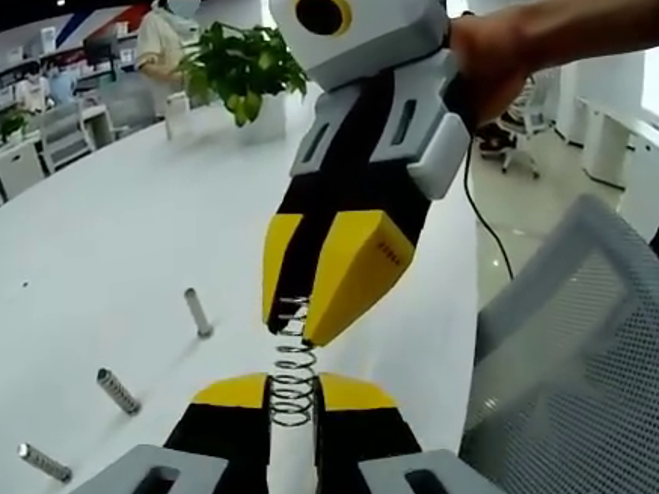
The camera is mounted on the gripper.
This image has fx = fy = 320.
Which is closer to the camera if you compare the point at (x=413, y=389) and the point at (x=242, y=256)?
point at (x=413, y=389)
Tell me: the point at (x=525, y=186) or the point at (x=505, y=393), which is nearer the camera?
point at (x=505, y=393)
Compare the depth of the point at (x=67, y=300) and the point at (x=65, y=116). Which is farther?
point at (x=65, y=116)
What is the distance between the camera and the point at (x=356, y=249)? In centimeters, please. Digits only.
10.0
